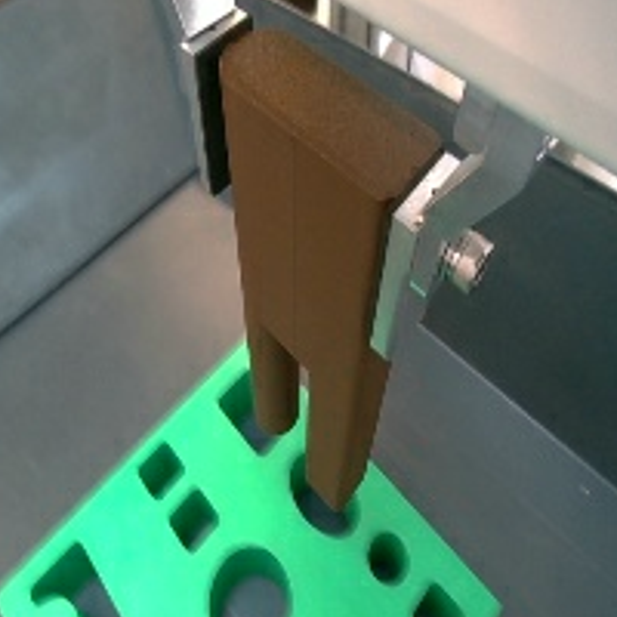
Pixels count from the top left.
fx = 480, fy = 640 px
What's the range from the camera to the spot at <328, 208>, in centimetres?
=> 12.4cm
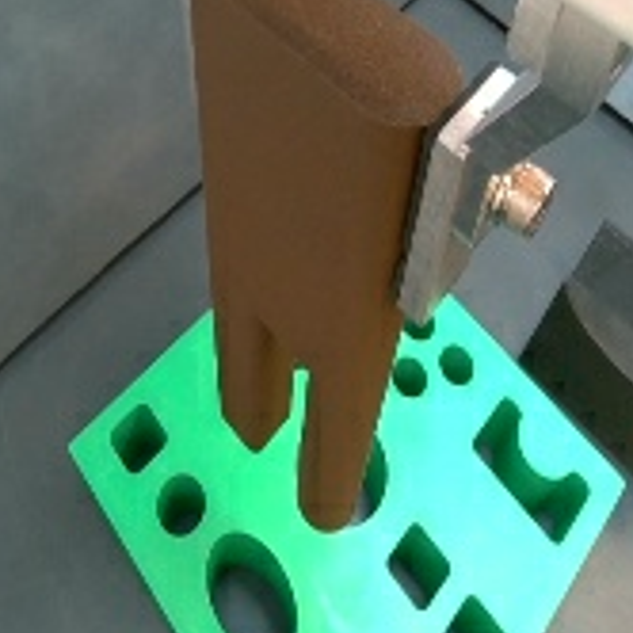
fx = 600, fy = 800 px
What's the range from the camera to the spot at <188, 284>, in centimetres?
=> 45.3cm
